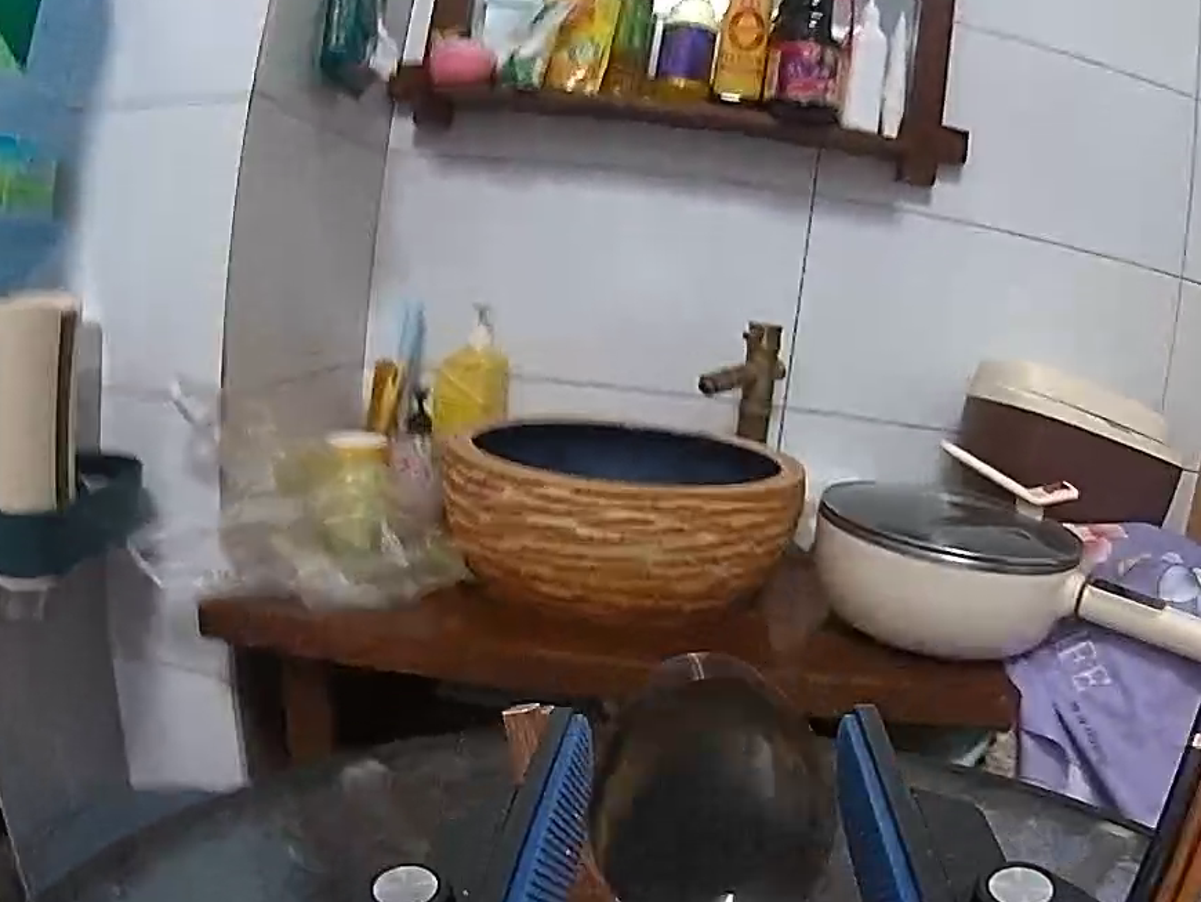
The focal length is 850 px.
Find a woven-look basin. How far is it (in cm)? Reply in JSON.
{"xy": [626, 509], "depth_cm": 73.7}
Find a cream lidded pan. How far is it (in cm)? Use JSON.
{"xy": [950, 584], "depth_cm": 75.7}
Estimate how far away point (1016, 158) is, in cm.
109.9
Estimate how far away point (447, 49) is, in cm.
93.1
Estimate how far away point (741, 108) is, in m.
0.988
